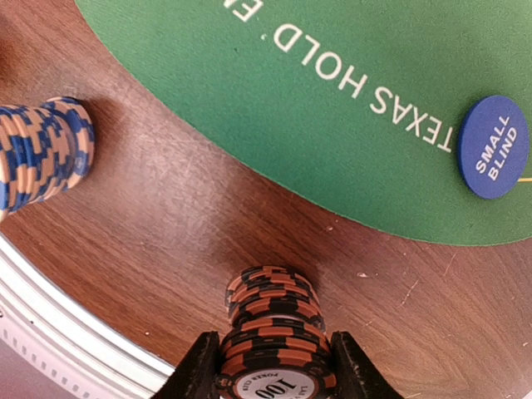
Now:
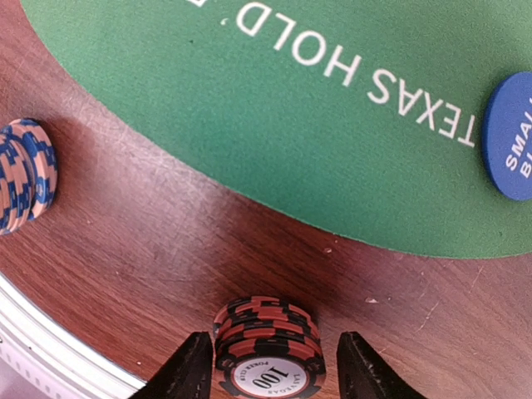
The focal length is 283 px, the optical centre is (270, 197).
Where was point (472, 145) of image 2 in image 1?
[449, 150]
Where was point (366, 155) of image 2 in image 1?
[365, 152]
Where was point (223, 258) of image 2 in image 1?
[242, 230]
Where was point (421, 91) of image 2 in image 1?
[411, 105]
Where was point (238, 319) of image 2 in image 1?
[253, 283]
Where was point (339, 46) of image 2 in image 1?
[351, 67]
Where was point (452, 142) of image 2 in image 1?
[433, 147]
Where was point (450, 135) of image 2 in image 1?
[432, 142]
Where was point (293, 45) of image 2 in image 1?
[317, 62]
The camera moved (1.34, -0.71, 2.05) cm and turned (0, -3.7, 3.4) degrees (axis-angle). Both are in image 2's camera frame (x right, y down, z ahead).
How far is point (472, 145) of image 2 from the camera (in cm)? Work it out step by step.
Same point in image 1: (449, 150)
Lens distortion: too large to triangulate
Depth by eye ≈ 7.8 cm
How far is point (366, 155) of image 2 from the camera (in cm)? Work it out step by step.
Same point in image 1: (365, 152)
Lens distortion: small
Corrected for the turn = (365, 152) rotated by (0, 3.7, -3.4) degrees = (383, 145)
Disparity in x = 383 - 366 = 17 px
Pixels from centre = 383 - 270 = 113 px
Depth = (focal length × move right - pixels from centre × move ahead) / disparity = (283 × 1.34 - 113 × 2.05) / 17 = (379.22 - 231.65) / 17 = 147.57 / 17 = 8.7 cm
